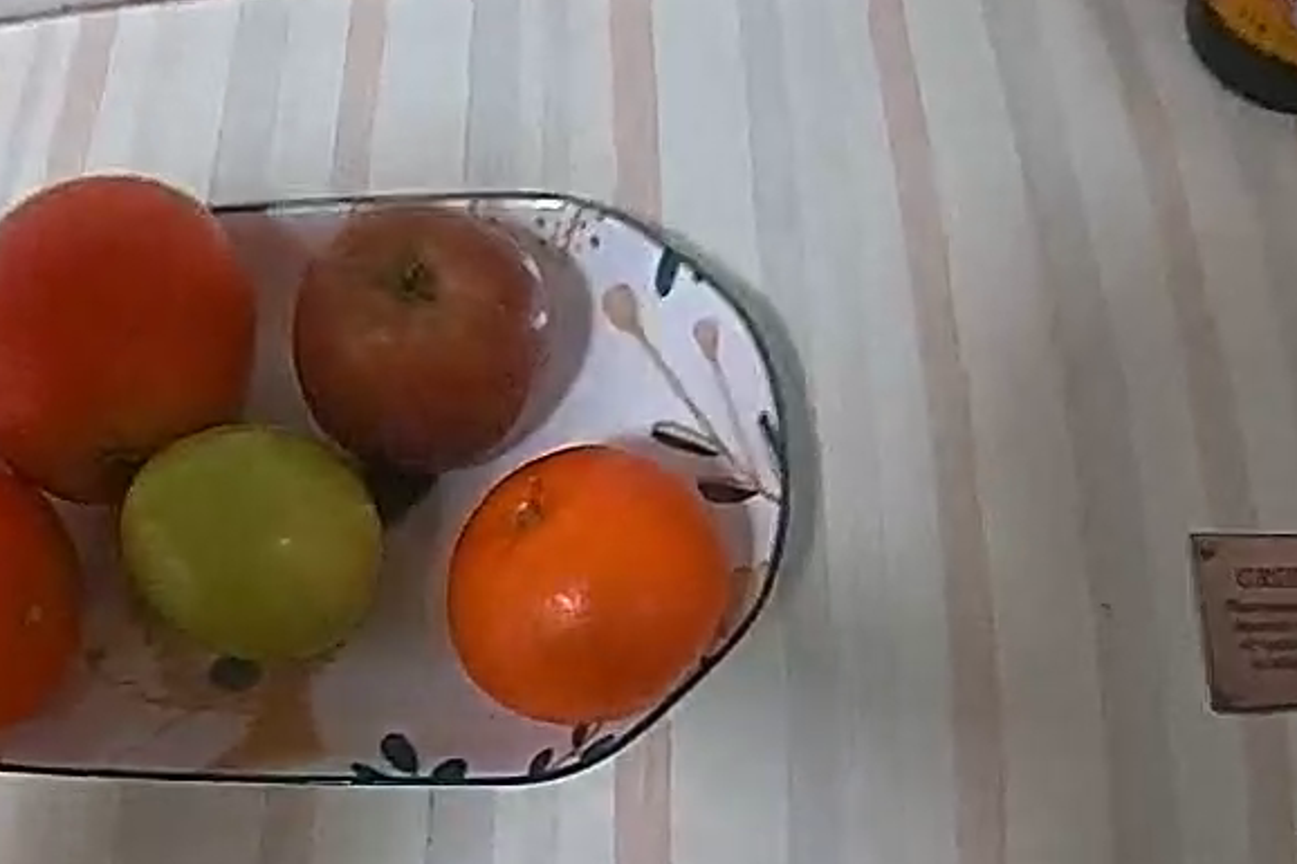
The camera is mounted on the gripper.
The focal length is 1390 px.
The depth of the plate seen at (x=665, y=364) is 13.7 inches.
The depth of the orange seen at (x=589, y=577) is 11.1 inches.
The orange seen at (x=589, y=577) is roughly 2.4 inches across.
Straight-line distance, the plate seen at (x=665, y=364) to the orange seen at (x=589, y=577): 3.5 inches.
